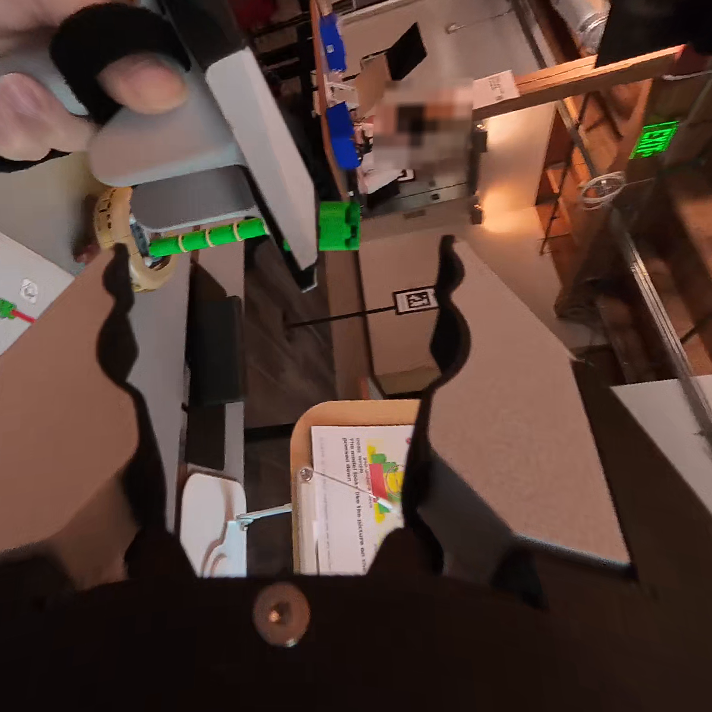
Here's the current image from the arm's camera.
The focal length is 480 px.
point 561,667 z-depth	0.06 metres
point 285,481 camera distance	3.05 metres
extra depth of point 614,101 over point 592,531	4.62 metres
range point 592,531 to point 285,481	3.11 metres
